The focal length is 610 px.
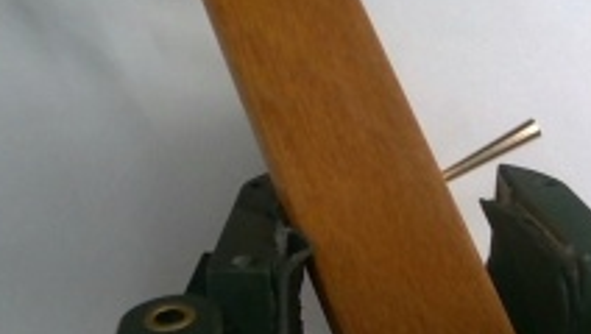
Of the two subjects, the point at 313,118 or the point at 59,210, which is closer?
the point at 313,118

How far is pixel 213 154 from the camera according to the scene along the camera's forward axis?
22.4 cm

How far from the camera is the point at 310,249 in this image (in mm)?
83

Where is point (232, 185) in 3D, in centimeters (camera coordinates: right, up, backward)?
(-2.2, -0.7, -22.2)

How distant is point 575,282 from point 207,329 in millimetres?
45

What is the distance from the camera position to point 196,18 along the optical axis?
24.8 cm

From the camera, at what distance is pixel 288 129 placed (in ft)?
0.287

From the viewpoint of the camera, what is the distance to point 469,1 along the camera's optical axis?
33.3cm

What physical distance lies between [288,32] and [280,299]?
0.040 meters

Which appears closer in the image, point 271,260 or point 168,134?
point 271,260

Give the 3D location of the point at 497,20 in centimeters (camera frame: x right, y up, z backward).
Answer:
(11.5, 8.3, -33.6)

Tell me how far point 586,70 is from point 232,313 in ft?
1.132

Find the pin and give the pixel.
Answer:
(492,151)

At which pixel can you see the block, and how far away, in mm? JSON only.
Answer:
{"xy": [358, 185], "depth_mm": 85}

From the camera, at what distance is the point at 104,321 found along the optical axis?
0.602 ft

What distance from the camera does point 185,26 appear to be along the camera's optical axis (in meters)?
0.245

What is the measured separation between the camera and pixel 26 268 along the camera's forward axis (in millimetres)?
182

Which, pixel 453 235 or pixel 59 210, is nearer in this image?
pixel 453 235
